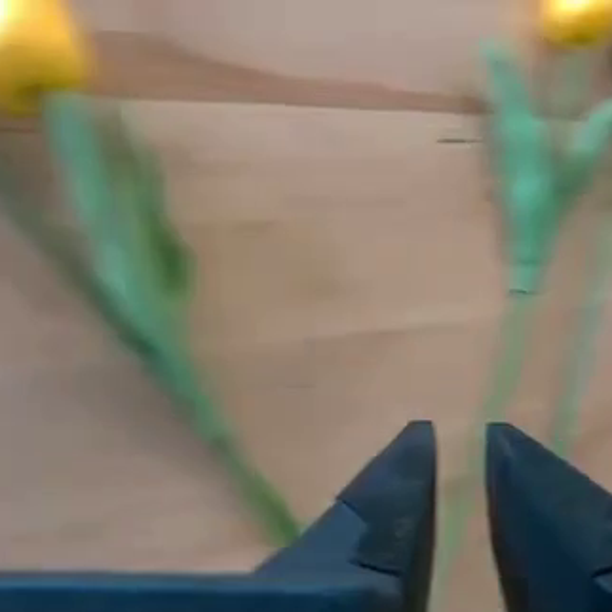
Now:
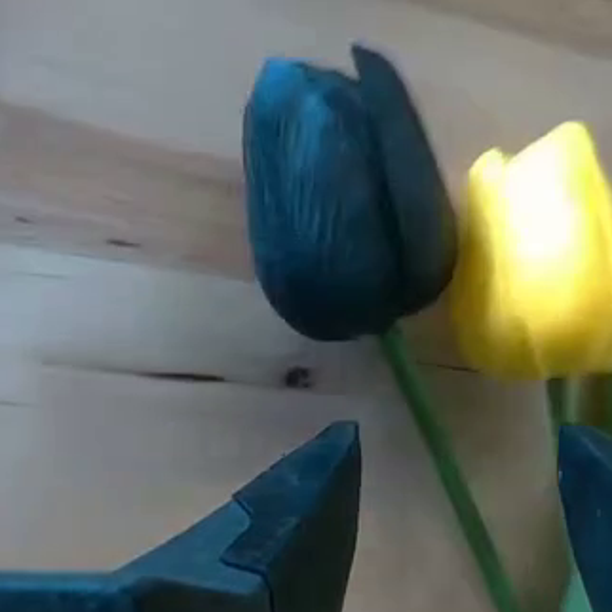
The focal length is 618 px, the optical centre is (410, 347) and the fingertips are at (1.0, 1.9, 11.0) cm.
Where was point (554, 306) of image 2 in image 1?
out of view
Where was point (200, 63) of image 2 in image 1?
out of view
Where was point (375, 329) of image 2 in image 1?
out of view
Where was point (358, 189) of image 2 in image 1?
out of view
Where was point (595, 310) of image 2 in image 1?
[33, 39]
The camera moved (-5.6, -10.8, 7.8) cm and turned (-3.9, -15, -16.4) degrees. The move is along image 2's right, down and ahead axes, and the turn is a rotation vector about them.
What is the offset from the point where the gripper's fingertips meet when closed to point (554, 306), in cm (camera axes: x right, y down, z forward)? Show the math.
Match in image 1: out of view, so can't triangulate
Depth by eye ≈ 9.5 cm
Right of the camera = (x - centre x) * depth / focal length = (554 - 410) * 9.5 / 618 = 2.2 cm
Down from the camera = (y - centre y) * depth / focal length = (306 - 347) * 9.5 / 618 = -0.6 cm
Offset = (right, down, depth) - fingertips = (2.2, -0.6, 9.5) - (1.0, 1.9, 11.0) = (1.2, -2.5, -1.5) cm
Between the fingers? no
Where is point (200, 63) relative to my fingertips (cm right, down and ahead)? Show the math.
Match in image 1: out of view, so can't triangulate
Depth by eye ≈ 10.7 cm
Right of the camera = (x - centre x) * depth / focal length = (200 - 410) * 10.7 / 618 = -3.6 cm
Down from the camera = (y - centre y) * depth / focal length = (63 - 347) * 10.7 / 618 = -4.9 cm
Offset = (right, down, depth) - fingertips = (-3.6, -4.9, 10.7) - (1.0, 1.9, 11.0) = (-4.6, -6.8, -0.3) cm
Between the fingers? no
